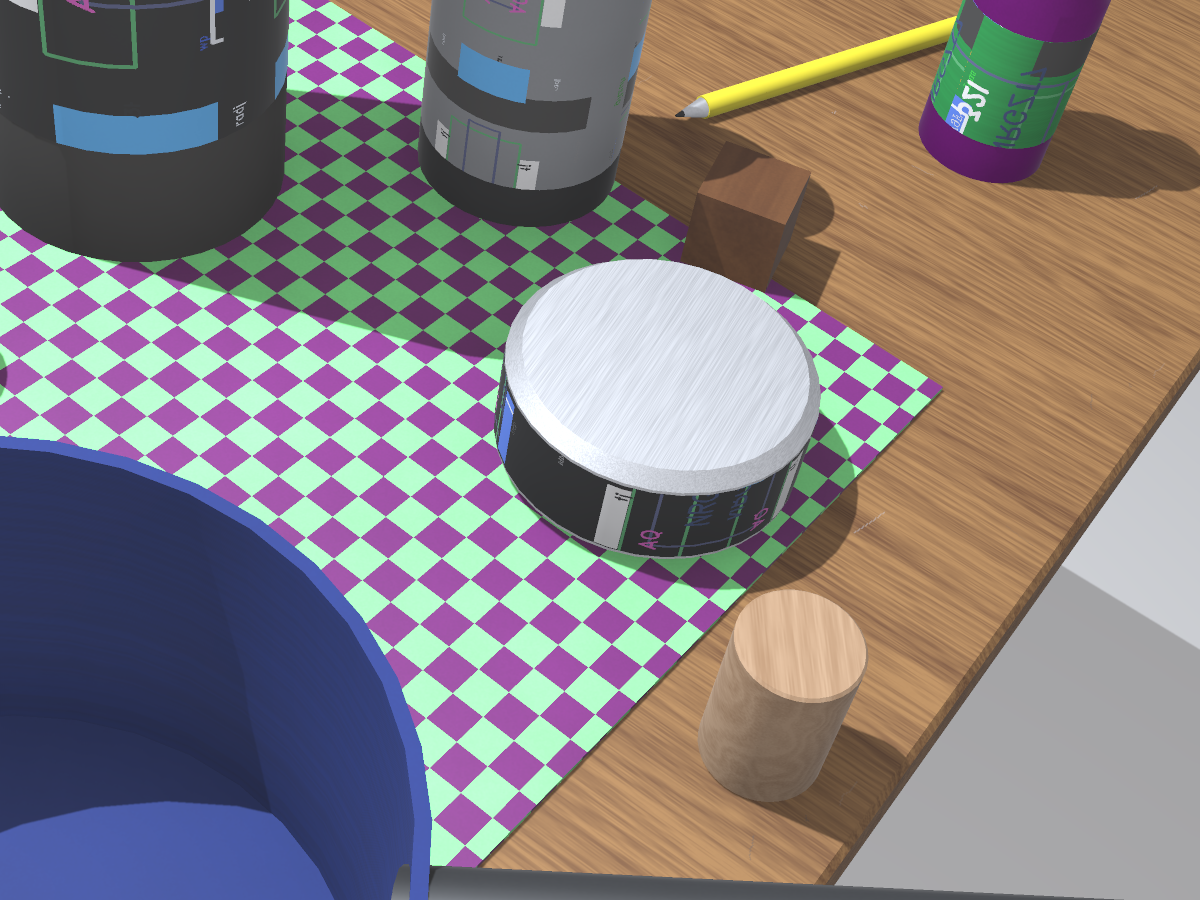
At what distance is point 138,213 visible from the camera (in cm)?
50.4

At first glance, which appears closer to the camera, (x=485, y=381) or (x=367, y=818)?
(x=367, y=818)

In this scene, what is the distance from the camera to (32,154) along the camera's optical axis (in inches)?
19.43

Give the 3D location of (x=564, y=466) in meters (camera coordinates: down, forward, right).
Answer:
(0.004, 0.455, -0.009)

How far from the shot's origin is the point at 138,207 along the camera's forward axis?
0.502 m

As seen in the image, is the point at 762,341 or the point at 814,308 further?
the point at 814,308

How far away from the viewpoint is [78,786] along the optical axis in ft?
1.317

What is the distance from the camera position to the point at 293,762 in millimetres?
382

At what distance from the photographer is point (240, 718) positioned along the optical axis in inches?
15.30

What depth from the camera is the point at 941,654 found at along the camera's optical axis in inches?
18.51

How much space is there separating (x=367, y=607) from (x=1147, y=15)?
41.3cm

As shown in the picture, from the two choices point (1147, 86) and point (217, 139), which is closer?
point (217, 139)

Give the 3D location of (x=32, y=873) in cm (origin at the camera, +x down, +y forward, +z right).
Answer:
(9.1, 38.6, -12.2)

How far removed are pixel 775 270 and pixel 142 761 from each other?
0.251 m

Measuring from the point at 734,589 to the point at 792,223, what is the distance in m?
0.135

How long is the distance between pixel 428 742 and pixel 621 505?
0.253 ft

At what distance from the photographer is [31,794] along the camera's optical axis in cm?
39.8
